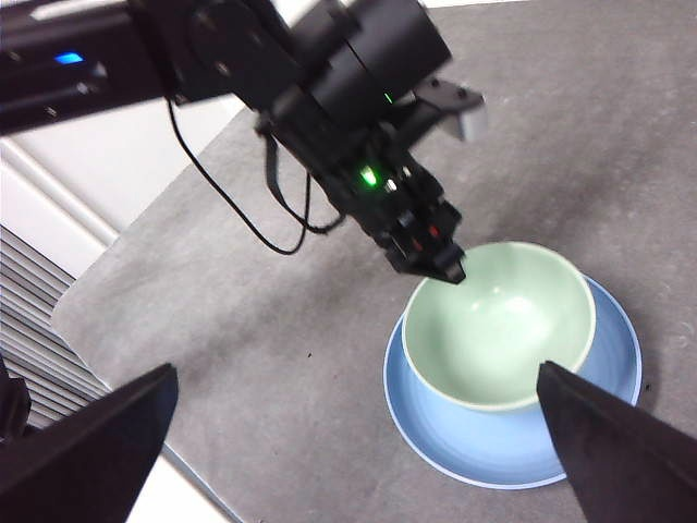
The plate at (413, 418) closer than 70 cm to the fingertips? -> yes
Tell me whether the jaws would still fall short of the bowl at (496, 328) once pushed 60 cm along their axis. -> no
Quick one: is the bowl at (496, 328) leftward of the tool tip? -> no
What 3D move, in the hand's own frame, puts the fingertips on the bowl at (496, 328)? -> right by 11.3 cm / down by 12.5 cm / forward by 24.9 cm
